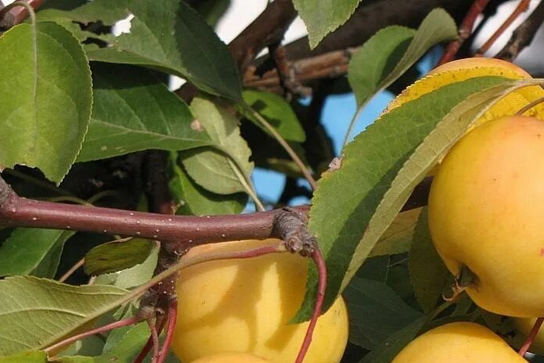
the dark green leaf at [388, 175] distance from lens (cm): 35.9
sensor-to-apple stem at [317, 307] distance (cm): 34.5
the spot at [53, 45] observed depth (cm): 43.9
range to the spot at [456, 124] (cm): 34.8
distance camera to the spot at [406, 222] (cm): 41.7
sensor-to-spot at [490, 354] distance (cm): 36.0
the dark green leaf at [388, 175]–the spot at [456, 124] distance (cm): 2.4
